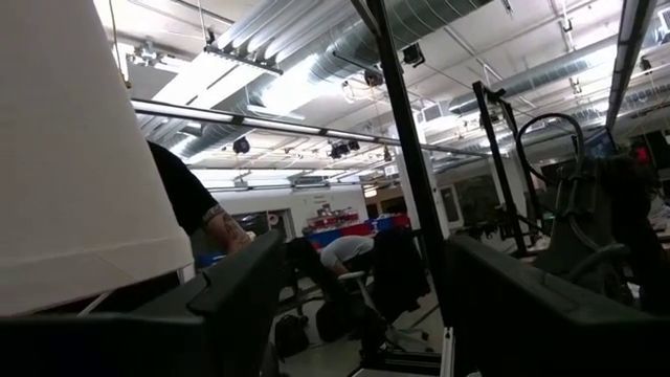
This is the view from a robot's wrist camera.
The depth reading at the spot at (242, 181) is 18.7 feet.
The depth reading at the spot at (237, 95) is 11.5 feet.
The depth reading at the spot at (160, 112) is 8.4 feet.
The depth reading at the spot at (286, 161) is 18.7 feet.
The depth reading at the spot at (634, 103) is 15.2 feet.
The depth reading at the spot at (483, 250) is 0.3 feet.
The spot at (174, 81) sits 9.4 feet from the camera.
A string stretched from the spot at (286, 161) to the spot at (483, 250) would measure 18.7 feet.
